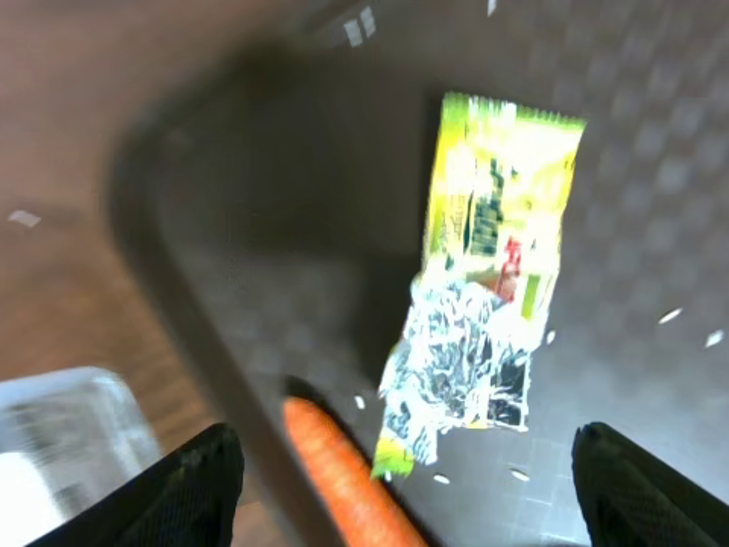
Question: Can you tell how far pixel <271, 452> is from the camera in centimeters? A rough figure will do. Digits only.
Answer: 21

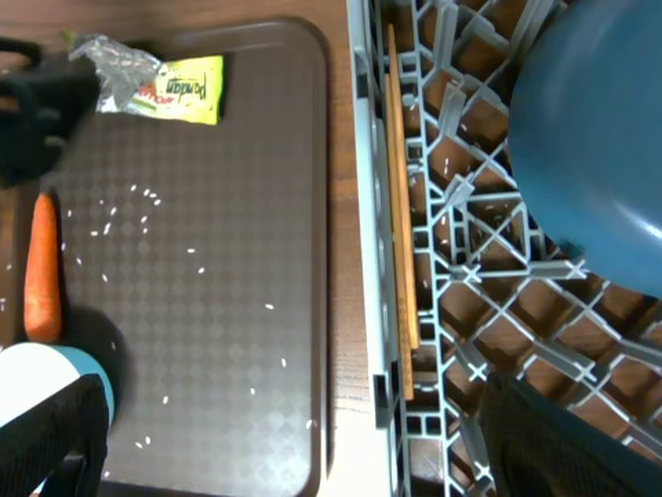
Question: Can you tell how far pixel <43, 289> is from the camera in centimeters? A rough figure will do. Digits only.
Answer: 38

